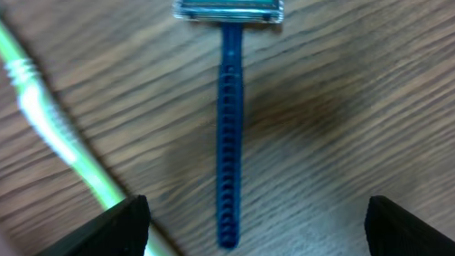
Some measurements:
Operator: How far does the arm still need to advance before the fingertips are even with the blue razor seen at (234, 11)?
Robot: about 52 mm
Operator: Give the lateral move that would center the gripper on the blue razor.
Robot: left: 8 mm
Operator: The toothbrush seen at (48, 119): how do the jaws need to move on all three axes to get there?
Robot: left: 92 mm / up: 11 mm / forward: 43 mm
